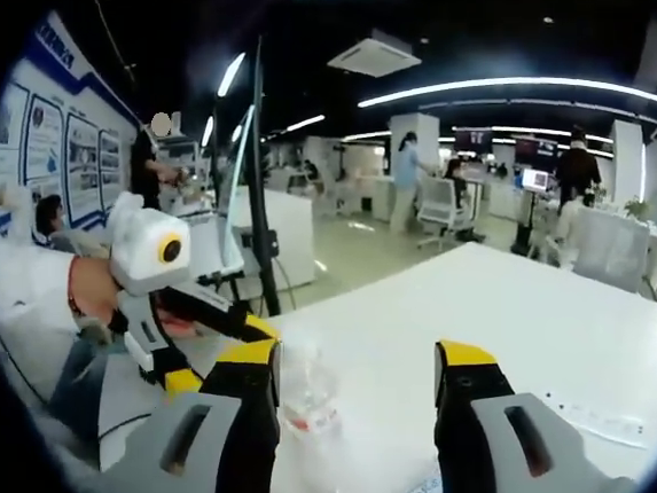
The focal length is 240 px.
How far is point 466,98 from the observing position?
12.920 ft

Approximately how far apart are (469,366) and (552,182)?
3.557 metres

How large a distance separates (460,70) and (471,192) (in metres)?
2.108

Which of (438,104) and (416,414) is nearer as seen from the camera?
(416,414)

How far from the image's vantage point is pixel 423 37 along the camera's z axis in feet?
6.301

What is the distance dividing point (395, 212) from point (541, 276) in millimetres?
3107

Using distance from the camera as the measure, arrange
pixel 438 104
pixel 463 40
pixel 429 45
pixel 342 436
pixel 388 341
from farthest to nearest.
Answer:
pixel 438 104
pixel 429 45
pixel 463 40
pixel 388 341
pixel 342 436

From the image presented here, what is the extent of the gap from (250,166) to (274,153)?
4851 mm

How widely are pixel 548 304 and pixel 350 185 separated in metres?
4.427

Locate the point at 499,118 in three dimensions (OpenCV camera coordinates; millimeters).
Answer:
(3681, -2787, 3767)

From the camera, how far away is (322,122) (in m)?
4.881

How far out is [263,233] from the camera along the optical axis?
0.518m

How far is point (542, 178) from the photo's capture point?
2.081 meters

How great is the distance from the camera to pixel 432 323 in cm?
42.6

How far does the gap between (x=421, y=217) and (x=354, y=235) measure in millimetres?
1089

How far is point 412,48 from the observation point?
222.0 centimetres

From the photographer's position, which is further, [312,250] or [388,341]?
[312,250]

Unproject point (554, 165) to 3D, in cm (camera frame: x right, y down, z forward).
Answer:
(275.7, -97.0, 187.4)

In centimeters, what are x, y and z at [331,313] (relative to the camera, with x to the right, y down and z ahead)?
(0.6, 13.9, 48.9)

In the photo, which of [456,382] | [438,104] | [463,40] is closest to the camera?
[456,382]

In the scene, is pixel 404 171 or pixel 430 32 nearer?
pixel 430 32

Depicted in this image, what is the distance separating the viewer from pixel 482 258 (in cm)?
69.8

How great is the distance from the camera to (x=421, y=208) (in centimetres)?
279.9
